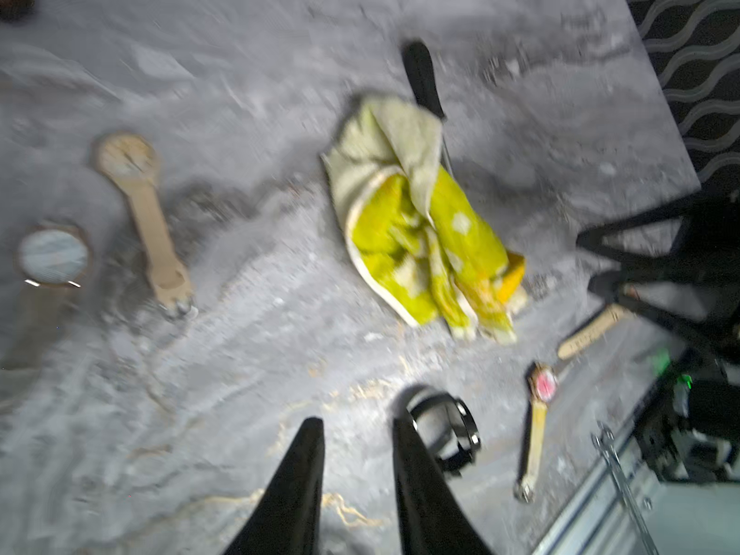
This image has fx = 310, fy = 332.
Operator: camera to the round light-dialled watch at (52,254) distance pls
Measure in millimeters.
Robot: 181 mm
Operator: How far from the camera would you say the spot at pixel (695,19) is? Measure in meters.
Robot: 0.467 m
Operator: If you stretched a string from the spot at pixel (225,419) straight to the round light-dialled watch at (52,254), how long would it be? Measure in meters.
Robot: 0.142 m
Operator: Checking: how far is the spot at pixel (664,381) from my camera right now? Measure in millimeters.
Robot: 411 mm
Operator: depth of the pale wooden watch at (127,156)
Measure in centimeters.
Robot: 20.2 cm
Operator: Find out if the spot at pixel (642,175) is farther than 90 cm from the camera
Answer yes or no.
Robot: no
